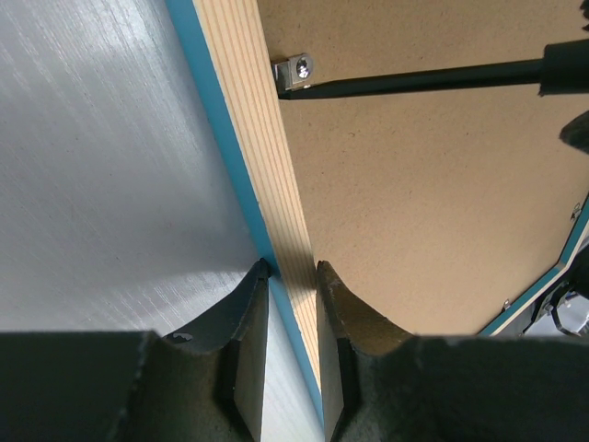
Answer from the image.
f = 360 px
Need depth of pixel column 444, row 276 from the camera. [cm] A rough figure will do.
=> 25
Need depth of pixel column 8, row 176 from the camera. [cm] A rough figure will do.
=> 9
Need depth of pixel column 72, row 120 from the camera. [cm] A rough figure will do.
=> 9
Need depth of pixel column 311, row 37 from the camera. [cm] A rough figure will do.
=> 10
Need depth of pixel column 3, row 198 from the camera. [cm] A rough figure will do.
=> 9
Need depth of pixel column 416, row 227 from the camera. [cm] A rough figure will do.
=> 19
